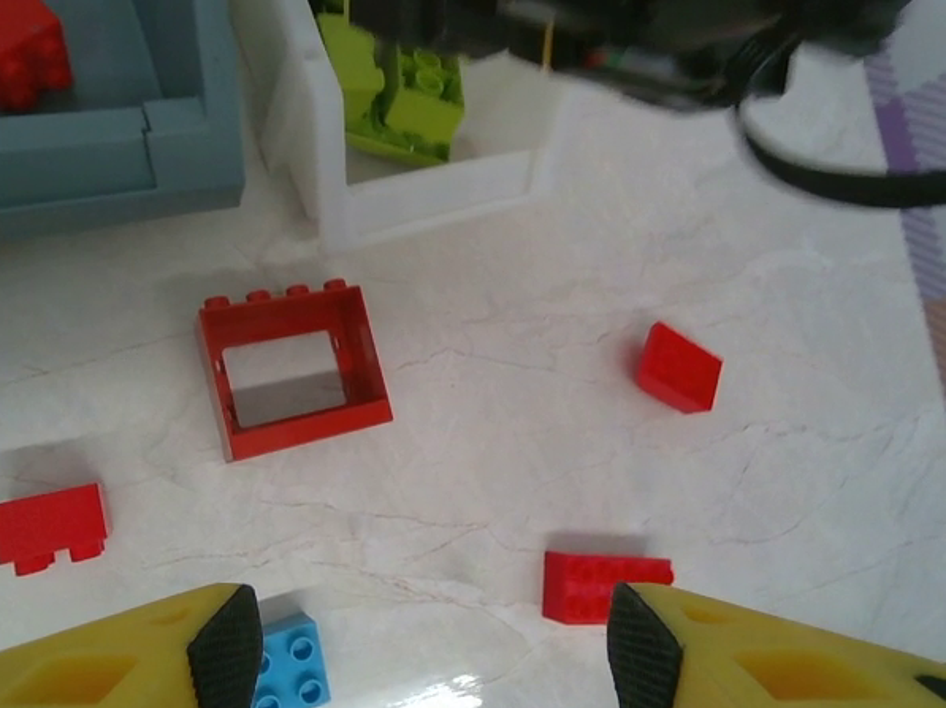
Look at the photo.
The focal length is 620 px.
Question: If you slide a card upward over the picture from the bottom, which of the blue brick at pixel (287, 673) or the small red brick at pixel (48, 525) disappears later? Return JSON.
Answer: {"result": "the small red brick"}

Question: After rotating the image 180 degrees, would the blue brick at pixel (287, 673) be shown lower than the small red brick at pixel (48, 525)? Return JSON.
Answer: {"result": "no"}

Question: Which side of the small red brick at pixel (48, 525), right or left from the camera's view, is farther from the blue brick at pixel (287, 673) for a hand to reach in? Return JSON.
Answer: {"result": "left"}

Question: If you cut the photo vertically between the blue brick at pixel (287, 673) and the small red brick at pixel (48, 525), would the small red brick at pixel (48, 525) be on the right-hand piece? Return JSON.
Answer: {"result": "no"}

Question: Should a person facing the camera turn left to look at the grey-blue bin at pixel (91, 159)? Return JSON.
Answer: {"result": "no"}

